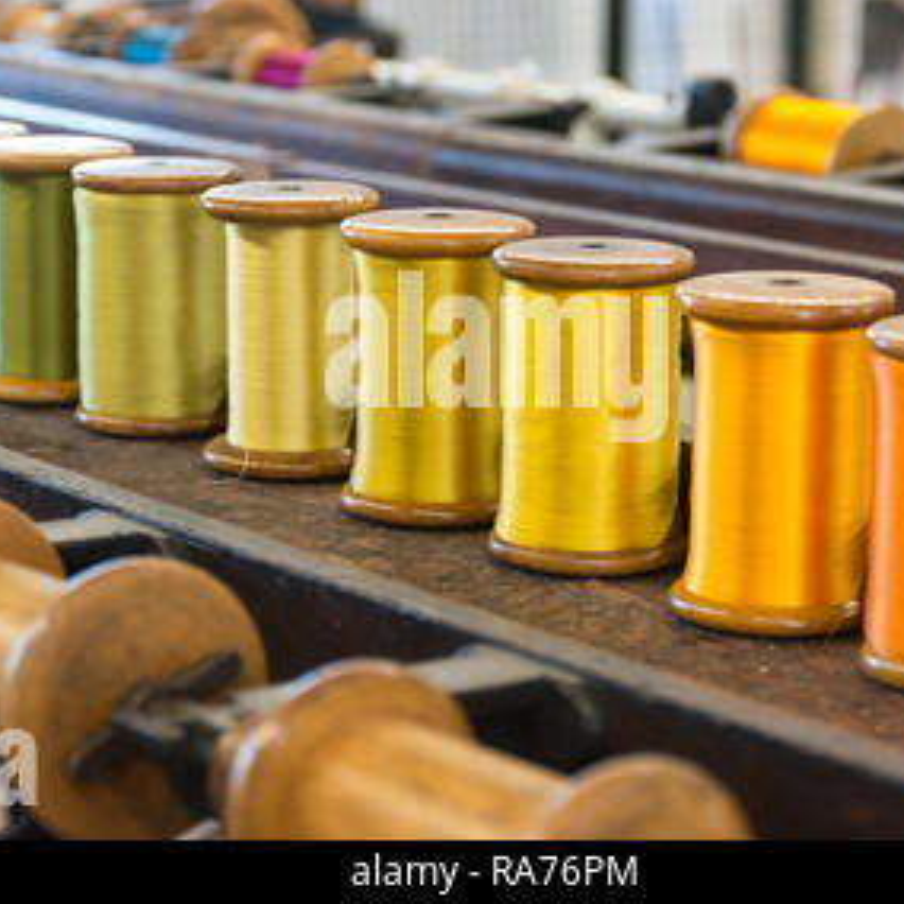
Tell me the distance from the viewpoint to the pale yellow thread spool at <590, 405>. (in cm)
~92.4 cm
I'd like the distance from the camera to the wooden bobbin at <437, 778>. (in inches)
~29.0 in
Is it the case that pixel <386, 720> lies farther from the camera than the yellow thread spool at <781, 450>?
Nope
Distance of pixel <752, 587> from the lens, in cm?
~89.5 cm
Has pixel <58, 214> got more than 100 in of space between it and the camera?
Nope
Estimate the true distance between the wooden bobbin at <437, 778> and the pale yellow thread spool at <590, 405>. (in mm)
~209 mm
